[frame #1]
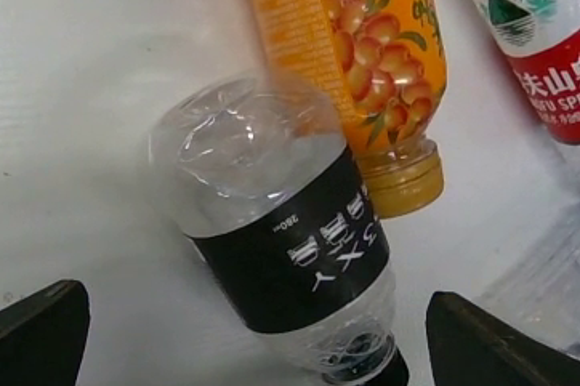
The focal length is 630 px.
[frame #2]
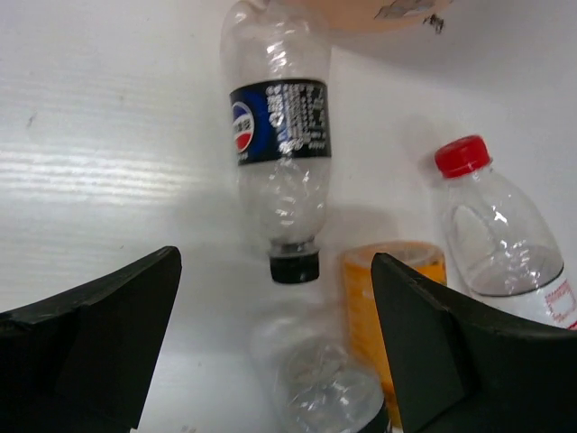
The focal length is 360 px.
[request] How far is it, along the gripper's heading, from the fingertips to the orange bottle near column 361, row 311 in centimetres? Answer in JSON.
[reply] {"answer_cm": 1.0}
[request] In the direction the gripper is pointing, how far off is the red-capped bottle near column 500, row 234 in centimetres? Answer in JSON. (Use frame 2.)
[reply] {"answer_cm": 5.7}
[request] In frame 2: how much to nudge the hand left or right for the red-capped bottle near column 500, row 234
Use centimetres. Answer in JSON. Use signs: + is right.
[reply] {"right_cm": 14.4}
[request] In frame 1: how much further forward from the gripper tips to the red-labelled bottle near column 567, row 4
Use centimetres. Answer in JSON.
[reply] {"answer_cm": 14.2}
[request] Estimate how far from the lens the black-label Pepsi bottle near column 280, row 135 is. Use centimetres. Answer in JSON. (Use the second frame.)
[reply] {"answer_cm": 18.4}
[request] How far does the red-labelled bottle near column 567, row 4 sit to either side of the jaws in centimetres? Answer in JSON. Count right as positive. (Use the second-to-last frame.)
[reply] {"right_cm": 11.7}
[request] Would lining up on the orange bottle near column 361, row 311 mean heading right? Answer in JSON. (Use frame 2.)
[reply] {"answer": true}
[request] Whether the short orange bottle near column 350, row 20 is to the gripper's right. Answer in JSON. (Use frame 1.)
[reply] {"answer": true}
